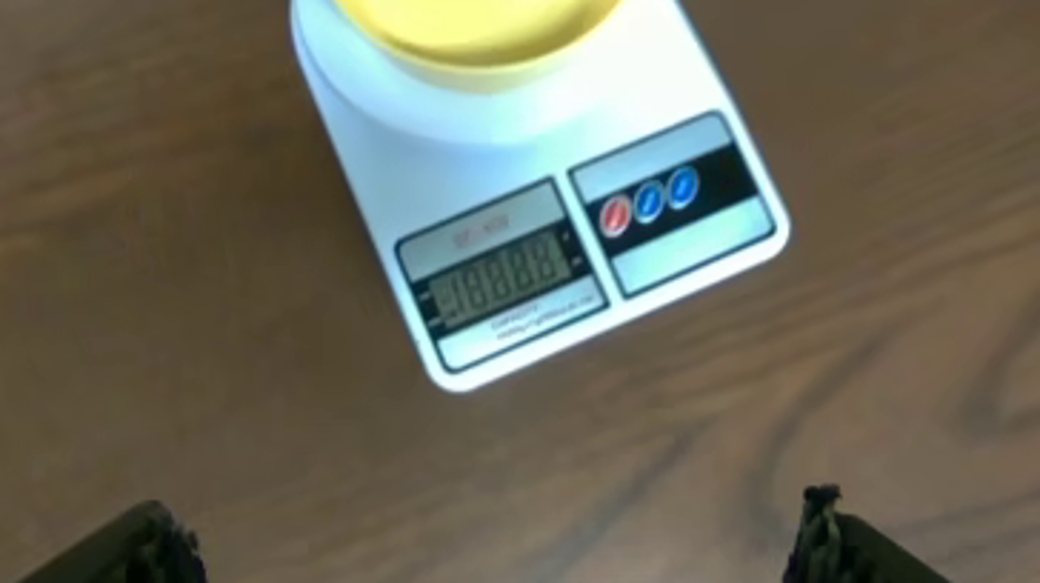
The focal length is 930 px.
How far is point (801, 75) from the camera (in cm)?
39.7
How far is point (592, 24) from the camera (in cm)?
34.1
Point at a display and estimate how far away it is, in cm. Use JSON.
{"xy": [521, 267], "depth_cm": 35.5}
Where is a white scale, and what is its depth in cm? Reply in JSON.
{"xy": [570, 198], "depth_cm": 36.1}
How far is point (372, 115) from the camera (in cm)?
35.7
